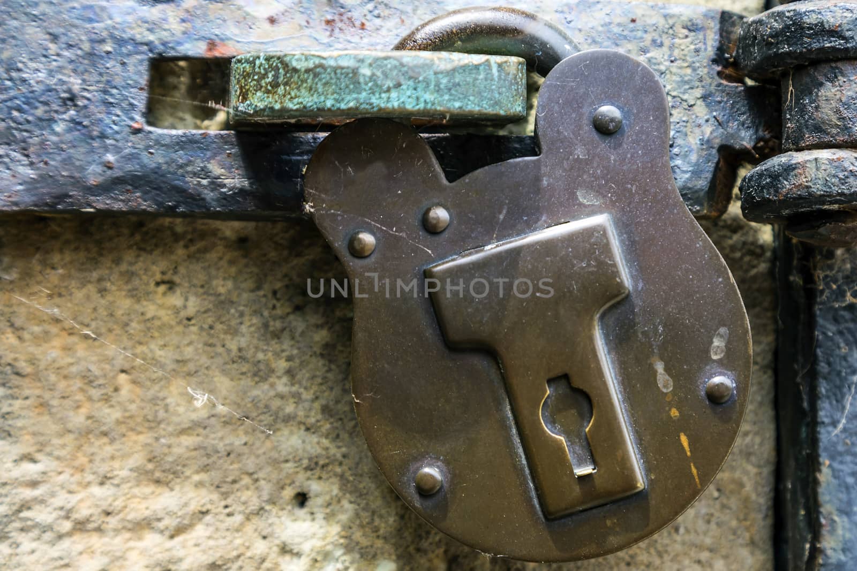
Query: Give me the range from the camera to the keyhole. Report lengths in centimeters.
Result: 20.9 cm.
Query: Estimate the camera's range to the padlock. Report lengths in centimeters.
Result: 20.7 cm.
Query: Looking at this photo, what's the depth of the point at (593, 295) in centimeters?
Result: 20.7 cm.
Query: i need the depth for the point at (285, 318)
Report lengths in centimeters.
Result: 23.0 cm.
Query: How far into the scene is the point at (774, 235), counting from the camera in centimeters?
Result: 24.3 cm.
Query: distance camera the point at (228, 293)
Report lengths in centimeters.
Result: 22.9 cm.
